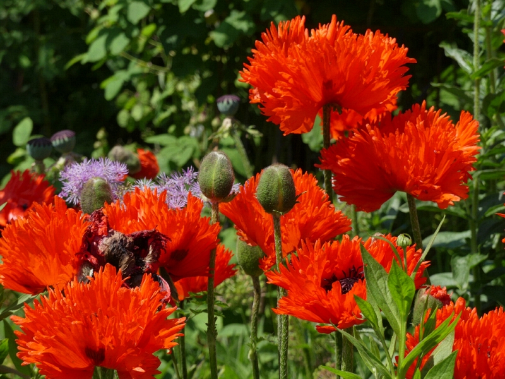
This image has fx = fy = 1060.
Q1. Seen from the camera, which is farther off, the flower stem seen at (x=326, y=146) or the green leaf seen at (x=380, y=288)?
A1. My answer is the flower stem.

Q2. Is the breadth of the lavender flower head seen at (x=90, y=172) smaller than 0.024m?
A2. no

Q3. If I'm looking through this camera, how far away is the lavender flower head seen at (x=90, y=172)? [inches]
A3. Approximately 33.6in.

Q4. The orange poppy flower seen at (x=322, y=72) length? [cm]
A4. Around 12.5cm, longest side.

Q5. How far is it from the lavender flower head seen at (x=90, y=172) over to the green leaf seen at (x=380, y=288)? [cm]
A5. About 30.9cm apart.

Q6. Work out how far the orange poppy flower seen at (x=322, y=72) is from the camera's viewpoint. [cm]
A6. Depth: 75.2cm.

